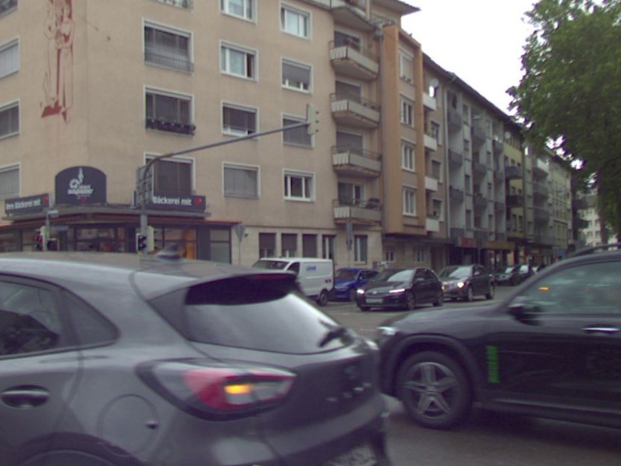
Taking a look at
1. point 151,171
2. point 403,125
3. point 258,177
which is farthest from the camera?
point 403,125

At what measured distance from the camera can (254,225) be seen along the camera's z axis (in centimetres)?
3577

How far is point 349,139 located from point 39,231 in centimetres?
1970

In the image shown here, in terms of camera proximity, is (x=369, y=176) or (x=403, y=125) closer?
(x=369, y=176)

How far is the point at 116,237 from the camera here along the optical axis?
29.2m

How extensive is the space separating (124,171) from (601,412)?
85.1 feet

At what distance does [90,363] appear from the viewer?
2.87 meters

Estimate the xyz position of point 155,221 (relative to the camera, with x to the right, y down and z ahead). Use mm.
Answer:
(-6414, -465, 29987)

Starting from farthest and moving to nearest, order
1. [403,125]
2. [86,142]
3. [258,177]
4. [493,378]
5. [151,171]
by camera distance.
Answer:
[403,125] → [258,177] → [151,171] → [86,142] → [493,378]

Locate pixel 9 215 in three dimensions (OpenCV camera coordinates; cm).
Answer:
(-1377, -77, 3233)

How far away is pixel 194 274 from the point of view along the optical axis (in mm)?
32717

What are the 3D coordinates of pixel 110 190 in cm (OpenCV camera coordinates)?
(-810, -169, 2920)

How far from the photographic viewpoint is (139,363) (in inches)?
107

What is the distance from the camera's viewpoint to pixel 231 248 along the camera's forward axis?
1360 inches

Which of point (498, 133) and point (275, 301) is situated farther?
point (498, 133)

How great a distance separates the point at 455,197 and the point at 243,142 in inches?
1127

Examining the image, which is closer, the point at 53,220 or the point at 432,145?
the point at 53,220

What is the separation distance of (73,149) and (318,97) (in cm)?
1567

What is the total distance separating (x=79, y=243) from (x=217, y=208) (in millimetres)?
6949

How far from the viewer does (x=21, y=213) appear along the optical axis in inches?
1233

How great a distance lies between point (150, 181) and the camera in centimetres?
2536

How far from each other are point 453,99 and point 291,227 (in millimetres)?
27856

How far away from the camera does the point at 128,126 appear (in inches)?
1185
